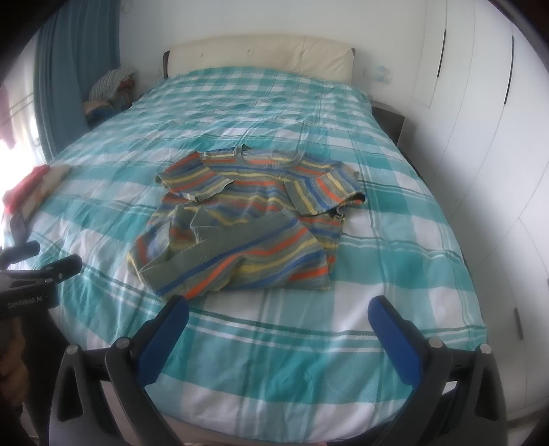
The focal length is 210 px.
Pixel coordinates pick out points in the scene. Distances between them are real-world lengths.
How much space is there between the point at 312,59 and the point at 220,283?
5.801ft

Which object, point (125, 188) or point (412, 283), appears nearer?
point (412, 283)

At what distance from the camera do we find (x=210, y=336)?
22.9cm

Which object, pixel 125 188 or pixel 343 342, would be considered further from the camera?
pixel 125 188

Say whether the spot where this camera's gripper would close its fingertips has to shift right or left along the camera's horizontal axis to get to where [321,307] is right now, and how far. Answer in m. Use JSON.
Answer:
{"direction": "right", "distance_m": 0.061}

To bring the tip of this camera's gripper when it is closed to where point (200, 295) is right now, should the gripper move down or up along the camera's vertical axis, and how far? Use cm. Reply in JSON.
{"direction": "down", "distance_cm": 4.2}

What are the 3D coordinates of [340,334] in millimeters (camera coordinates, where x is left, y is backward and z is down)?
(-84, -234, 130)

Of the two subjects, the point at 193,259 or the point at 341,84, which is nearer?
the point at 193,259

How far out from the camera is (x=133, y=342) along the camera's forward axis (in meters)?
0.061

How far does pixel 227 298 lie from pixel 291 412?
16.9 centimetres

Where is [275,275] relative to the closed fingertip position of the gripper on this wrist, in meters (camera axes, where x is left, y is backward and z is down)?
(-0.001, -0.143, 0.021)

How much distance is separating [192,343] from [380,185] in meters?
0.482

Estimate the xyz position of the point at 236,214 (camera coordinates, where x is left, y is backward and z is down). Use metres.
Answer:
(0.064, -0.353, -0.028)

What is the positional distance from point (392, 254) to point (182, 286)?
32.4 centimetres

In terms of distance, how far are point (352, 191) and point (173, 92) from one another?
4.905 feet

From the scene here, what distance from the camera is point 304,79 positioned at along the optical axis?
1226mm

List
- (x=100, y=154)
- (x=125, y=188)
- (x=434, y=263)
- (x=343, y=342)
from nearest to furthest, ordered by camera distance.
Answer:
(x=343, y=342)
(x=434, y=263)
(x=125, y=188)
(x=100, y=154)

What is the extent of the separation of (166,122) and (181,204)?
0.608 m

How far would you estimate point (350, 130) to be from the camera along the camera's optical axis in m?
0.675

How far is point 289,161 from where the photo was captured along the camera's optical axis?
1.552ft

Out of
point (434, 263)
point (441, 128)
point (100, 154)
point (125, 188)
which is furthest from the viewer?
point (441, 128)

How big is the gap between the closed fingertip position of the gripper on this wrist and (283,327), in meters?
0.142

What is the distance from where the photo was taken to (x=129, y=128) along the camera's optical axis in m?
0.720

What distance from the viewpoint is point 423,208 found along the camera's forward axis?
0.390 m

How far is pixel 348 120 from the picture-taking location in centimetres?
78.3

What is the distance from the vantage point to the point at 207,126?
645 mm

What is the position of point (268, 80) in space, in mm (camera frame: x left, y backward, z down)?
(41, -1196, -1061)
